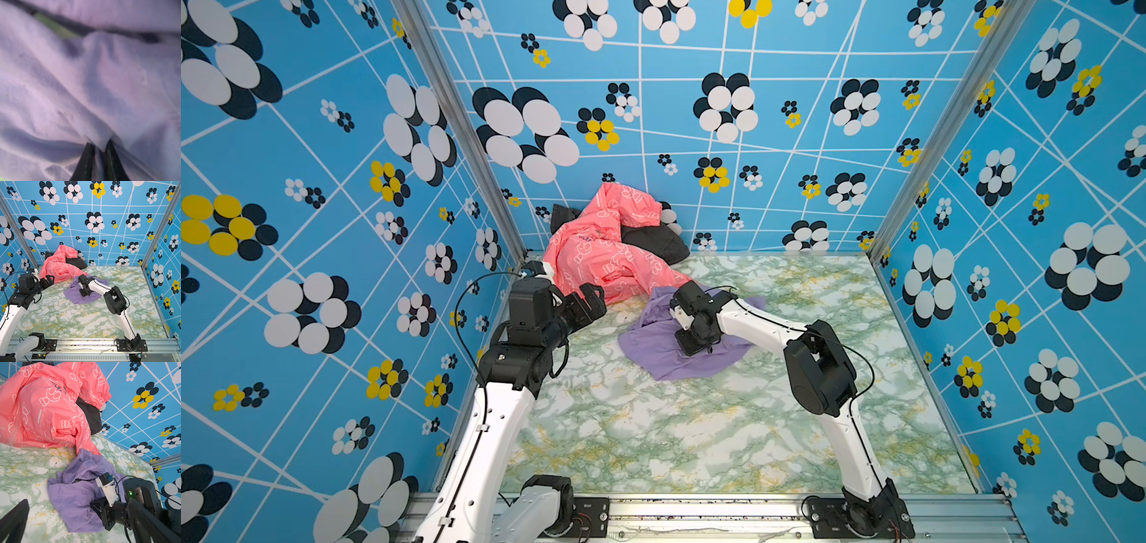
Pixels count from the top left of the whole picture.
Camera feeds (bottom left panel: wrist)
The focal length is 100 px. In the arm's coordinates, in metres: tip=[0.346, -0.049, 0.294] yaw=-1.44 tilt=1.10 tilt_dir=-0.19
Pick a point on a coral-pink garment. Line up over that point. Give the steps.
Coral-pink garment: pixel (39, 408)
Spot straight below the gripper: (26, 510)
Offset right in the picture ≈ -0.042 m (as if seen from straight overhead; perspective puts the point's pixel right of the landing spot)
Offset up in the picture ≈ 0.231 m
Picture right, in the arm's axes = (cos(yaw), sin(yaw)) = (cos(-1.44), sin(-1.44)) = (0.130, -0.991)
Picture up, in the arm's axes = (-sin(yaw), cos(yaw)) = (0.991, 0.130)
Move = offset right × picture right + offset up × picture up = -0.042 × (0.130, -0.991) + 0.231 × (0.991, 0.130) = (0.223, 0.072) m
Target = tip + move = (0.346, -0.049) + (0.223, 0.072) = (0.569, 0.023) m
Length of the move = √(0.223² + 0.072²) = 0.234 m
Lined up to begin with (within 0.02 m)? 0.234 ≥ 0.02, so no
